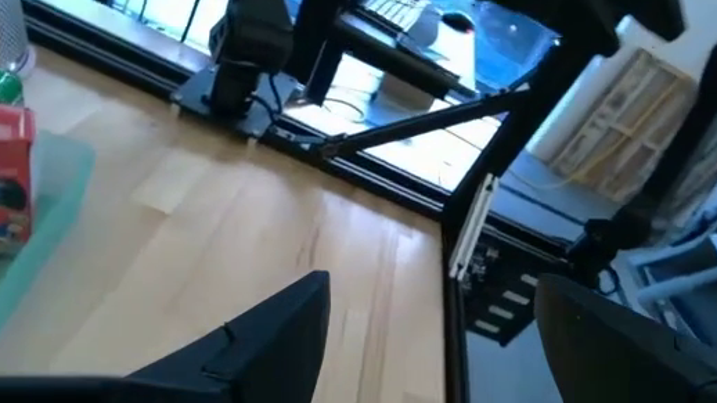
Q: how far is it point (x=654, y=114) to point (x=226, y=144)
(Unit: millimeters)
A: Point (x=226, y=144) lies at a distance from point (x=654, y=114) of about 3607 mm.
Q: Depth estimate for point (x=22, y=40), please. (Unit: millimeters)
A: Seen from the camera, point (x=22, y=40) lies at a depth of 532 mm.
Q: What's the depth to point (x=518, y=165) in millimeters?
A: The distance from the camera to point (x=518, y=165) is 3409 mm.
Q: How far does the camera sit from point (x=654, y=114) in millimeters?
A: Looking through the camera, point (x=654, y=114) is about 3230 mm away.
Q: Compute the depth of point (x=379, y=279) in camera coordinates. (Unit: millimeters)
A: The camera is separated from point (x=379, y=279) by 541 mm.
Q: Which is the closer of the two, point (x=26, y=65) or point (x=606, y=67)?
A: Weighing point (x=26, y=65) against point (x=606, y=67) for camera distance, the nearer is point (x=26, y=65).
